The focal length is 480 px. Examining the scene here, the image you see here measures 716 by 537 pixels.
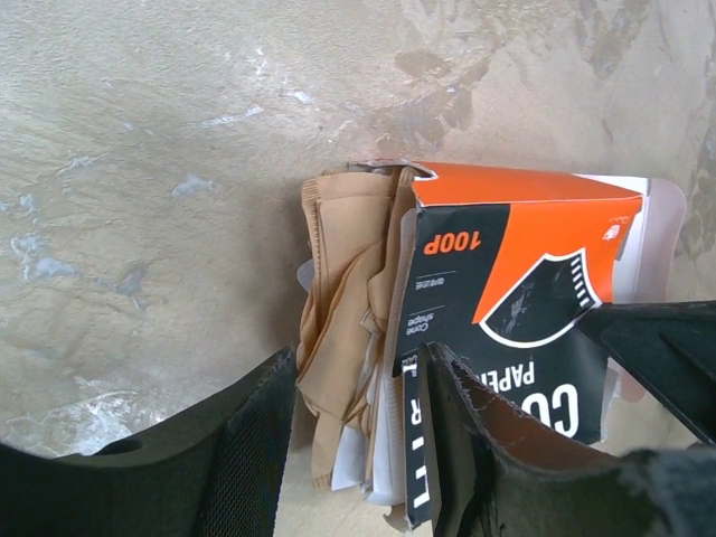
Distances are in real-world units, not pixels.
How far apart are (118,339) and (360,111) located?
12.1cm

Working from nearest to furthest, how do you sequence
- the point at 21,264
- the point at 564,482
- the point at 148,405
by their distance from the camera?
the point at 564,482, the point at 21,264, the point at 148,405

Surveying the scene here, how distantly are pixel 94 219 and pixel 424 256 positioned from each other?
10.5 centimetres

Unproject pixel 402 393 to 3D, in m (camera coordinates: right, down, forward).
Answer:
(0.017, 0.047, 0.181)

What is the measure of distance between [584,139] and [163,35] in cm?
22.4

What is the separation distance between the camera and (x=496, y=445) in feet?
0.235

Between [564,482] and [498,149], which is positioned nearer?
[564,482]

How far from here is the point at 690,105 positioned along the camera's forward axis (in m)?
0.326

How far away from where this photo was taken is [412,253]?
0.536ft

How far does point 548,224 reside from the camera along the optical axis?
19.2cm

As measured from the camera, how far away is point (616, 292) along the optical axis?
0.806ft

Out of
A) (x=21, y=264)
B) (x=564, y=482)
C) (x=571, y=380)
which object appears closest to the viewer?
(x=564, y=482)

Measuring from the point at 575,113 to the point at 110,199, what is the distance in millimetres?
235

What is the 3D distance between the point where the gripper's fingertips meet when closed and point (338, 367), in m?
0.043

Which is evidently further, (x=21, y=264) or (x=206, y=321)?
(x=206, y=321)

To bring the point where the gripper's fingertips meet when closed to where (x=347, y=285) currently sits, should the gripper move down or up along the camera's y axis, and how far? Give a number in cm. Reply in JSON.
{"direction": "up", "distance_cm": 1.9}

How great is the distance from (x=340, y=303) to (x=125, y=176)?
0.269 feet

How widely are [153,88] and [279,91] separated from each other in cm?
4.1

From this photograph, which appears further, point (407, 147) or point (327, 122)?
point (407, 147)

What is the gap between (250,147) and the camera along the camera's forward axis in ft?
0.567

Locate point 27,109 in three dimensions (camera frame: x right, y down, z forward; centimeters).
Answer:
(-9.2, -4.4, 13.9)

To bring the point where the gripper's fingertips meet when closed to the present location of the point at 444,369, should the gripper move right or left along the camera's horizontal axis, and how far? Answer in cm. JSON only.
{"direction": "right", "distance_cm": 1.8}

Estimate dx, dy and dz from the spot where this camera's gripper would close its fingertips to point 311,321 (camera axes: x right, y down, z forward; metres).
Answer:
(-0.020, -0.006, 0.034)

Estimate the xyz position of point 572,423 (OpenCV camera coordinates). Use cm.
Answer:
(10.9, 7.9, 23.6)

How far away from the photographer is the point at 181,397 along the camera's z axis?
0.178m

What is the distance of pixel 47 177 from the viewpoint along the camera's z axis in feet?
0.475

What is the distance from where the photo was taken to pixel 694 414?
20.3 centimetres
